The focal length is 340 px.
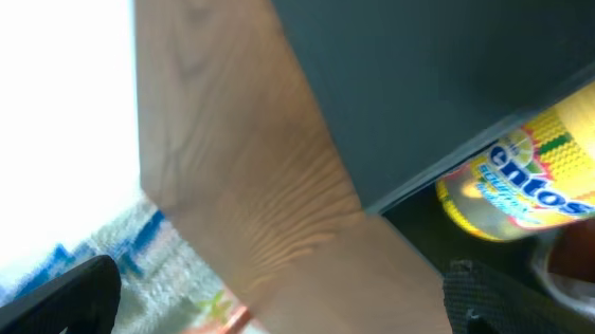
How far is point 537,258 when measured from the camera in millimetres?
182

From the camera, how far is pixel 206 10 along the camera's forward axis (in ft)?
0.998

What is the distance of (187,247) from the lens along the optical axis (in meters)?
0.817

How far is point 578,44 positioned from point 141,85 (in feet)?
1.648

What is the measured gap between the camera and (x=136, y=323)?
0.723 metres

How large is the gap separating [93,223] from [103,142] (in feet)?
0.921

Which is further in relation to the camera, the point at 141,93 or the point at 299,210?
the point at 141,93

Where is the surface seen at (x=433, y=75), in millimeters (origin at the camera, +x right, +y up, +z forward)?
(52, 35, 132)

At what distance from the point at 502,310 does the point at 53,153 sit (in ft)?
2.021

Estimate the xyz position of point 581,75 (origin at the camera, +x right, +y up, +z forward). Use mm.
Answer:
(78, 25, 97)

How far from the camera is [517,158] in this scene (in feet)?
0.476

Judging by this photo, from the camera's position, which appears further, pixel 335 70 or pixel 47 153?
pixel 47 153

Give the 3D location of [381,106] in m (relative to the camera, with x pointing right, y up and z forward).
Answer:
(0.039, 0.028, 0.160)

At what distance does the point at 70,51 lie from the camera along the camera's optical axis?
0.391 metres

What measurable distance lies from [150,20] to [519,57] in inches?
14.95

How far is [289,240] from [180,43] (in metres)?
0.273

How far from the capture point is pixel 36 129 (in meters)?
0.455

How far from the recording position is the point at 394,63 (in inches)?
5.78

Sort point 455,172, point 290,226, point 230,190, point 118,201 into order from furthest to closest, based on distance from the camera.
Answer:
point 118,201 > point 230,190 > point 290,226 > point 455,172

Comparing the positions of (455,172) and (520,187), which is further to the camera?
(455,172)

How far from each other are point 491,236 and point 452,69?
9.7cm

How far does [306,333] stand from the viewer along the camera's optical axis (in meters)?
0.606

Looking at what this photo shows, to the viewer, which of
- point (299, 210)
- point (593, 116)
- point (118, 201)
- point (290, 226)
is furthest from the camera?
point (118, 201)
